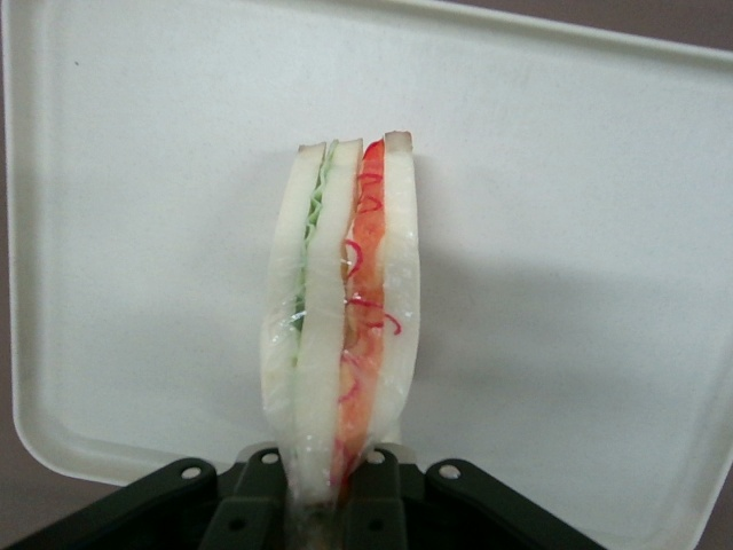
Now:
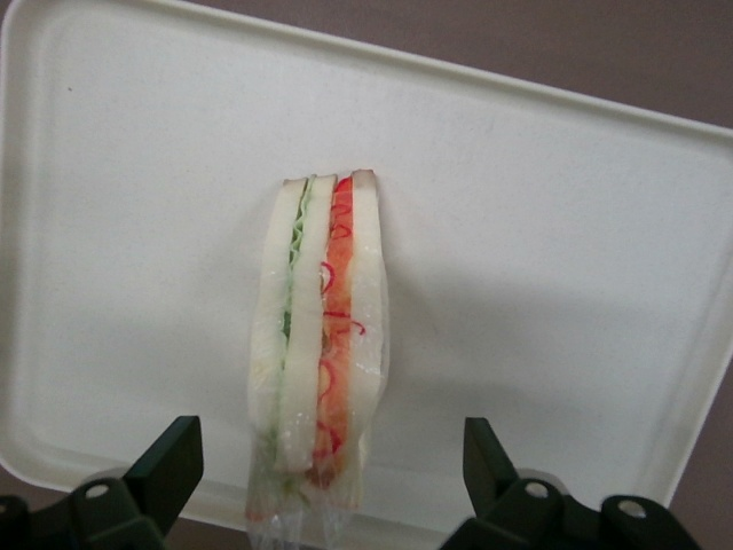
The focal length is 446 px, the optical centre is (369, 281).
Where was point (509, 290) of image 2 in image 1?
[549, 254]
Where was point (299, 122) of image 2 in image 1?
[319, 84]
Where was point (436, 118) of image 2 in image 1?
[467, 72]
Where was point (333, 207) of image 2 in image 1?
[360, 177]
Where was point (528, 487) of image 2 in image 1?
on the gripper
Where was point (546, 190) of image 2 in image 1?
[588, 144]
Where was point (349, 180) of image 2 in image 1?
[380, 144]
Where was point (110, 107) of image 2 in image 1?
[119, 80]
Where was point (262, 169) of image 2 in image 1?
[283, 137]
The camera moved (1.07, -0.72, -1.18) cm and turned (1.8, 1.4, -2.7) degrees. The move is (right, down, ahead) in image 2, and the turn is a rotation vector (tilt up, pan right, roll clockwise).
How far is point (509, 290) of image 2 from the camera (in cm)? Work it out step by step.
In image 1: (549, 254)
Lens distortion: small
Corrected for the turn = (549, 254) rotated by (-1.8, -1.4, 2.7) degrees = (537, 276)
Disparity in x = 537 - 509 = 28 px
Pixels from centre = 537 - 369 = 168 px
Depth = (focal length * move right - pixels from centre * move ahead) / disparity = (446 * 1.07 - 168 * (-1.18)) / 28 = (477.22 - (-198.24)) / 28 = 675.46 / 28 = 24.1 cm
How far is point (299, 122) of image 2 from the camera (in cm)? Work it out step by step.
In image 1: (319, 84)
Lens distortion: small
Corrected for the turn = (319, 84) rotated by (-1.8, -1.4, 2.7) degrees = (318, 98)
Disparity in y = 98 - 122 = -24 px
Pixels from centre = 98 - 281 = -183 px
Depth = (focal length * move down - pixels from centre * move ahead) / disparity = (446 * (-0.72) - (-183) * (-1.18)) / (-24) = (-321.12 - 215.94) / (-24) = -537.06 / (-24) = 22.4 cm
